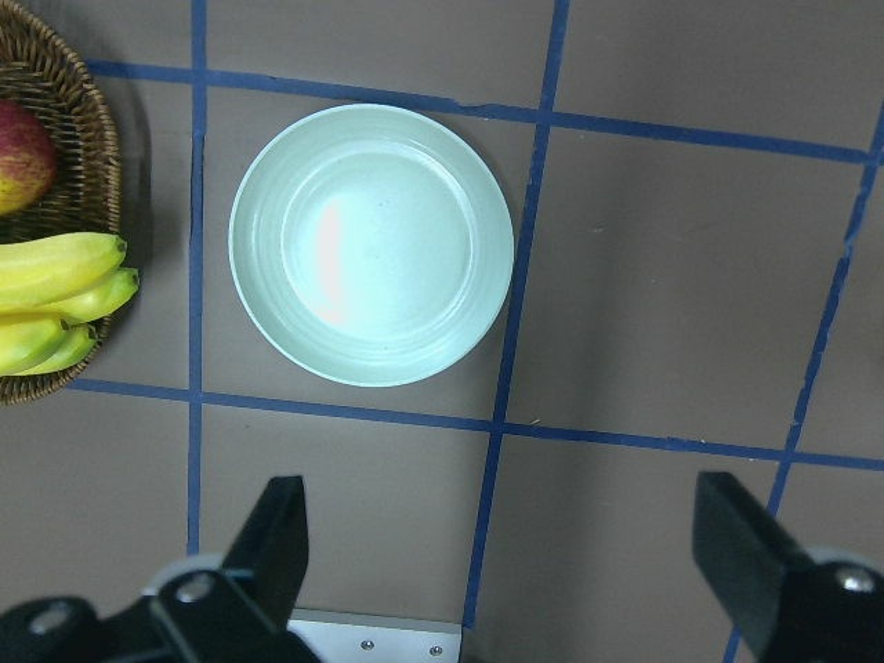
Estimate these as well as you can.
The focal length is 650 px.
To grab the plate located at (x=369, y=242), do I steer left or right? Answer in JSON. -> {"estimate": "left"}
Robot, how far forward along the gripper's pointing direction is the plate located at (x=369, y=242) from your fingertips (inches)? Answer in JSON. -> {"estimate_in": 12.4}
